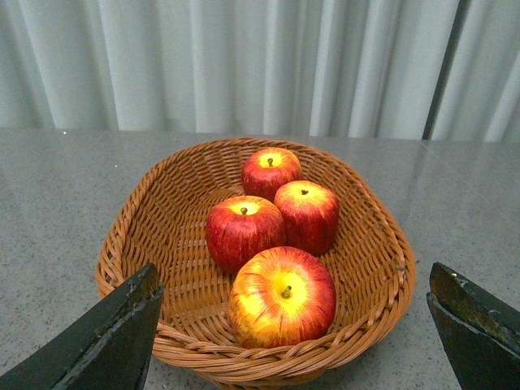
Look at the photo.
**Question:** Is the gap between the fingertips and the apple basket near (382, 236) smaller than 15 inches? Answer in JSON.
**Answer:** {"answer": true}

